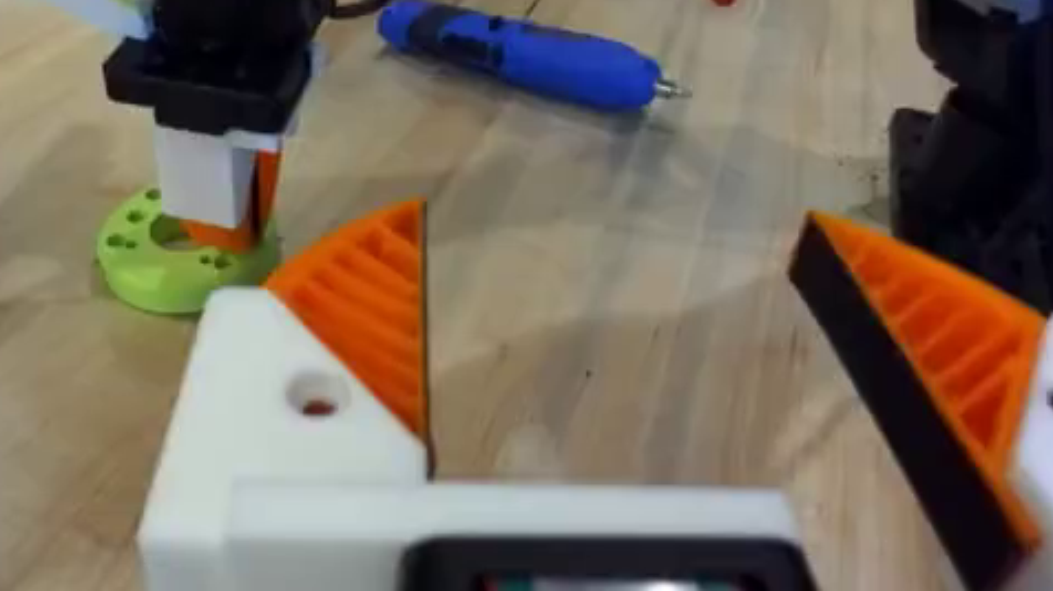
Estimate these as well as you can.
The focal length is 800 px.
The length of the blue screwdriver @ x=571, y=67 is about 23.0cm.
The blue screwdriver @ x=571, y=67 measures 4.3cm across.
